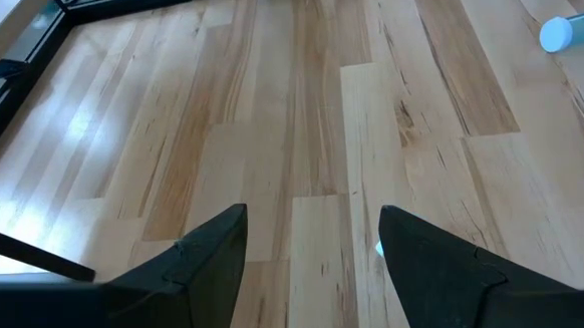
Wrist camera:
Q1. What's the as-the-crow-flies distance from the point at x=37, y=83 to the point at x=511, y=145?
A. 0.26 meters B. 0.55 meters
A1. B

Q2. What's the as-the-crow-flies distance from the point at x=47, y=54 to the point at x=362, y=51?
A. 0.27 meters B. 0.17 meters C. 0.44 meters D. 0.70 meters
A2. C

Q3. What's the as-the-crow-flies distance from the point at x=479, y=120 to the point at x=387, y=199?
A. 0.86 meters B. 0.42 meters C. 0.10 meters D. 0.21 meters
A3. C

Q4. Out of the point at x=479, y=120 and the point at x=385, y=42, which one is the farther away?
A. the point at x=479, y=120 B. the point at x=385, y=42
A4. B

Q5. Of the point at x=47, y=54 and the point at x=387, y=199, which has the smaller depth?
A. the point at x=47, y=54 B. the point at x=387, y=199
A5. B

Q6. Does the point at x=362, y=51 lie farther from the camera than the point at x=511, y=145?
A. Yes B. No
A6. A

